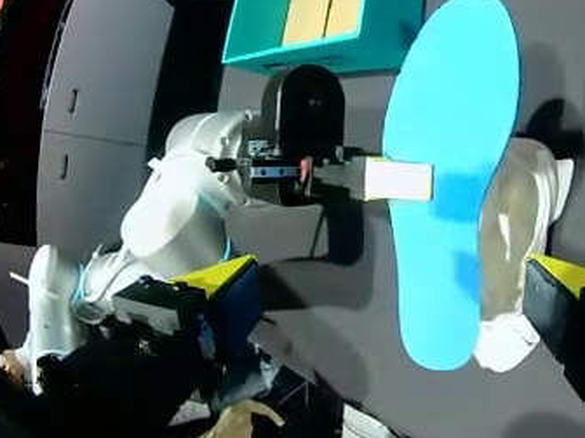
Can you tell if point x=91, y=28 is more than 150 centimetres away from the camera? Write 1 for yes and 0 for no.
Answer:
1
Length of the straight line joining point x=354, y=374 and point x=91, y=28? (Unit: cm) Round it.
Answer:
248 centimetres
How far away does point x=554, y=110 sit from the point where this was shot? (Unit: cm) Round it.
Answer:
34 centimetres
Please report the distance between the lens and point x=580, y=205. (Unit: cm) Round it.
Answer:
33 centimetres
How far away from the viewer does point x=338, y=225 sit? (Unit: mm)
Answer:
636 millimetres
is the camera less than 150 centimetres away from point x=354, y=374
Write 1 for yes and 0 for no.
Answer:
1
